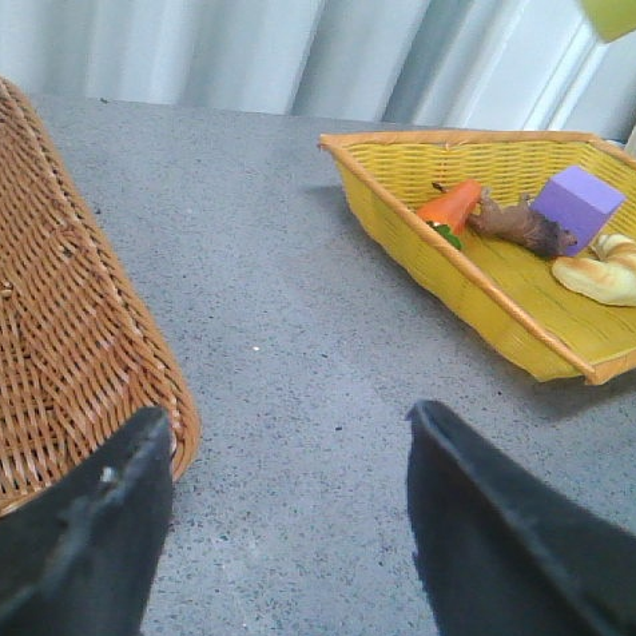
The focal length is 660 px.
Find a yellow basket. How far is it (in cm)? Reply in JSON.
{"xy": [548, 337], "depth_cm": 40.4}
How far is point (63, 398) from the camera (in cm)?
30.4
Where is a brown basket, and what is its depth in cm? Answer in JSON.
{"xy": [14, 346], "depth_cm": 33.0}
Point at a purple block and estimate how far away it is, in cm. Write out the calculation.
Location: (575, 199)
Opposite edges: (545, 184), (599, 228)
Apparent span = sqrt((599 - 545)^2 + (228 - 184)^2) = 70 px
True span ≈ 6.5 cm
Distance = focal length * true span / apparent span = 660 * 6.5 / 70 = 61.3 cm
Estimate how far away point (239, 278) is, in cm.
45.3
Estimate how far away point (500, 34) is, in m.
0.74
